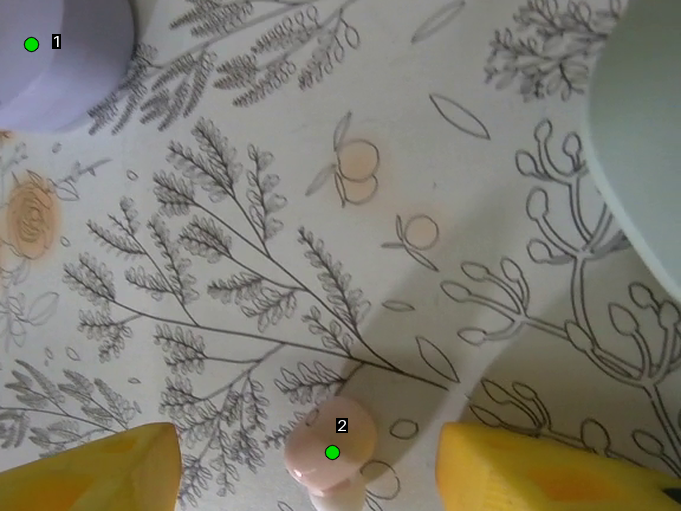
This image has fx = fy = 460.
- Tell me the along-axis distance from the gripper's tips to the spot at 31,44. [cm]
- Approximately 5.1 centimetres
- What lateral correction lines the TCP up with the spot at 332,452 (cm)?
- Right by 0.4 centimetres
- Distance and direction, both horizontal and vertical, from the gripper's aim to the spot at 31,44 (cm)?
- Left by 6.6 centimetres, then up by 7.4 centimetres
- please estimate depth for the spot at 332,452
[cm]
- Approximately 9.4 centimetres
